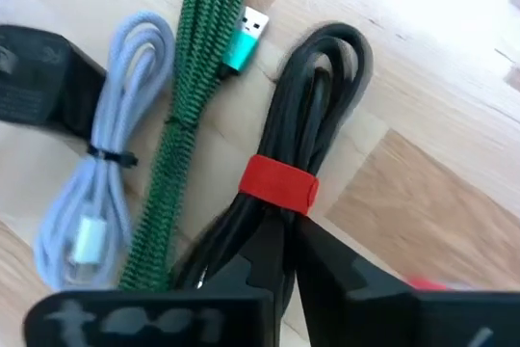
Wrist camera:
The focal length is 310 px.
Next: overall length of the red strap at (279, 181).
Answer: ~2.6 cm
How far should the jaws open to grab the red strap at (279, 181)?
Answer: ~1.4 cm
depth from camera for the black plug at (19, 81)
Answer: ~10.0 cm
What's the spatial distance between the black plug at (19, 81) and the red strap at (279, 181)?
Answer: ~9.1 cm
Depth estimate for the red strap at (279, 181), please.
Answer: ~10.6 cm
